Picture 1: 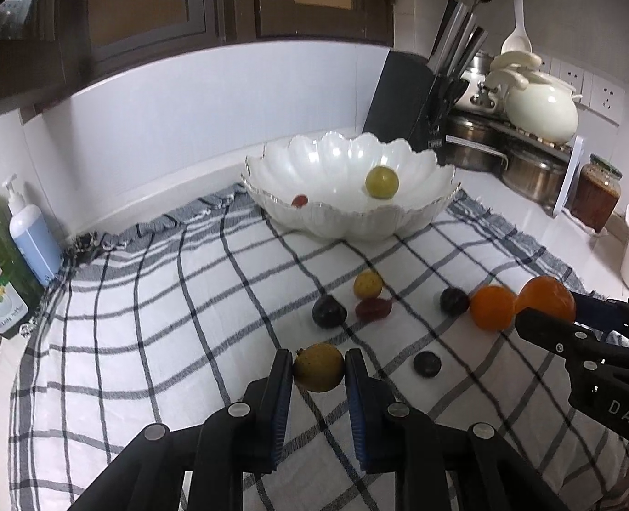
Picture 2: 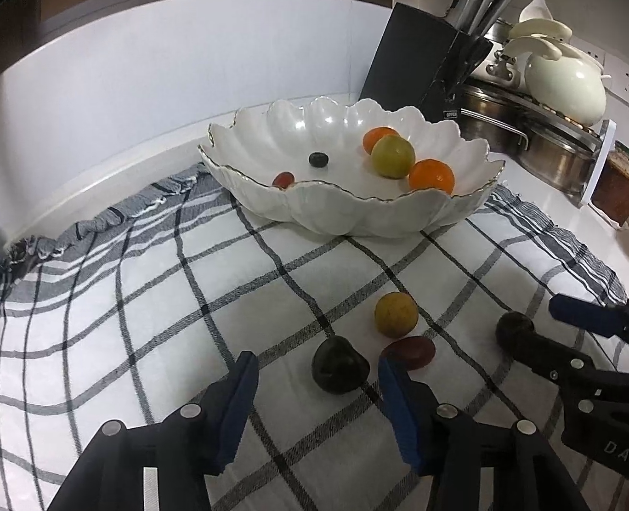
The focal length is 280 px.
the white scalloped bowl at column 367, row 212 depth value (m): 0.164
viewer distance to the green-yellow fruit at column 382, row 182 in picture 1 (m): 0.375
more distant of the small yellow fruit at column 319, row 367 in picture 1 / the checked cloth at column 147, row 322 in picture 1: checked cloth
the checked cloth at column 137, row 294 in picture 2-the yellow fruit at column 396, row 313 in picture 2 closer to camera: yellow fruit
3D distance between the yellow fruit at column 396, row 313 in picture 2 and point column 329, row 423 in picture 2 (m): 0.070
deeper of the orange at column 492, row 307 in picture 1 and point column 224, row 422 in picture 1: orange at column 492, row 307 in picture 1
